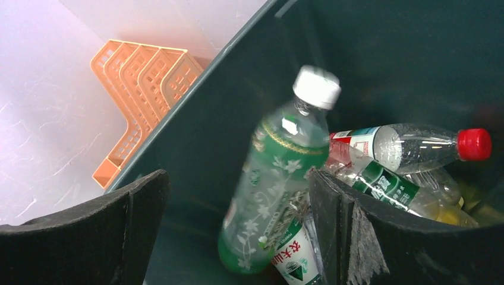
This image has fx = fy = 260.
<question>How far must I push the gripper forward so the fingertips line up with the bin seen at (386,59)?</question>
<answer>16.3cm in the pointing direction.</answer>
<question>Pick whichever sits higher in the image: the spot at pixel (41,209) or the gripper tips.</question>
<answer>In the image, the gripper tips appear higher than the spot at pixel (41,209).</answer>
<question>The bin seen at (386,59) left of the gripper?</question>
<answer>no</answer>
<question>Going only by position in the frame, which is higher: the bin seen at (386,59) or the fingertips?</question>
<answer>In the frame, the bin seen at (386,59) appears higher than the fingertips.</answer>
